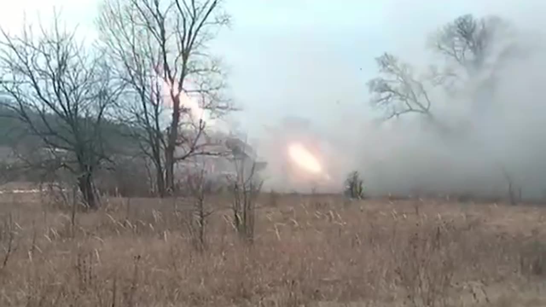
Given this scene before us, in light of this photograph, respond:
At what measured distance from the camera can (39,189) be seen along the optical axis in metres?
19.8

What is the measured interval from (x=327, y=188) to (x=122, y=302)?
25761 mm

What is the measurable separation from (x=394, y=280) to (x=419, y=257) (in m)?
1.22

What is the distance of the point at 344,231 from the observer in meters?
13.3

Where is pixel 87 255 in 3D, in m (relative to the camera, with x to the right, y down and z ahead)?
(-3.05, 1.68, 10.52)

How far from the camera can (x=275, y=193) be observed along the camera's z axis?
23.5 metres

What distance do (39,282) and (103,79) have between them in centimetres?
1903

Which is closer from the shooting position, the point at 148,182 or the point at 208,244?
the point at 208,244

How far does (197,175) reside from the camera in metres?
15.6

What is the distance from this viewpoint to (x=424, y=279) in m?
8.30

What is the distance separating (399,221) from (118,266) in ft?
26.2

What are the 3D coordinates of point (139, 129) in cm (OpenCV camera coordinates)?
(-662, -120, 3173)

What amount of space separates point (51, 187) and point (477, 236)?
1182 cm

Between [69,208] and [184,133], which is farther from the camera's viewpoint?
[184,133]

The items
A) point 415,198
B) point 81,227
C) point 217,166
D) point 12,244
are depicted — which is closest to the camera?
point 12,244

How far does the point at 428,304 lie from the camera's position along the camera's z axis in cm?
728

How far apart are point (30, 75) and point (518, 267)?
66.2 ft

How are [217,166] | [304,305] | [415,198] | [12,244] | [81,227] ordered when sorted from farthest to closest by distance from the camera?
1. [217,166]
2. [415,198]
3. [81,227]
4. [12,244]
5. [304,305]

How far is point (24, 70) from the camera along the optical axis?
2450 cm

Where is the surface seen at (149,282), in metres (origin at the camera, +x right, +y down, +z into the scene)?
(-1.63, 1.71, 8.48)

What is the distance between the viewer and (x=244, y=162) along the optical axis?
1434 centimetres

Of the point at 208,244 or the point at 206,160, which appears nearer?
the point at 208,244

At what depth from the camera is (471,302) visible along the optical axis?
7555 mm
